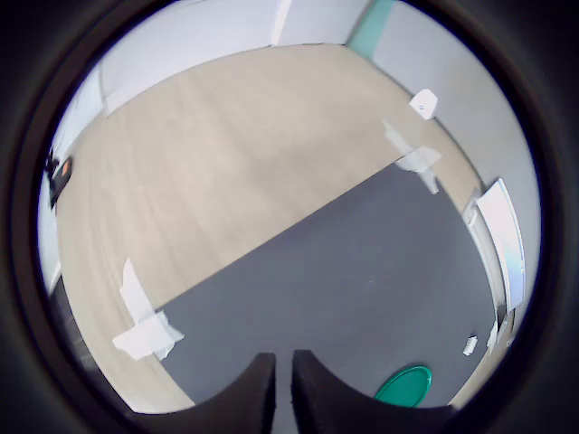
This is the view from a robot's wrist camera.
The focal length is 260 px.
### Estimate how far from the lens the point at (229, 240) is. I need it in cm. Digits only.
21.4

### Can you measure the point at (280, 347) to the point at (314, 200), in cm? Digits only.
13.9

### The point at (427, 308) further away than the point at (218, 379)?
yes

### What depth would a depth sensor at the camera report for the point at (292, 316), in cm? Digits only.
19.9

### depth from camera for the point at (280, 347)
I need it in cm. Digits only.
18.7

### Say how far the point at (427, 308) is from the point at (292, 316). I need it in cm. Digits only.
14.6

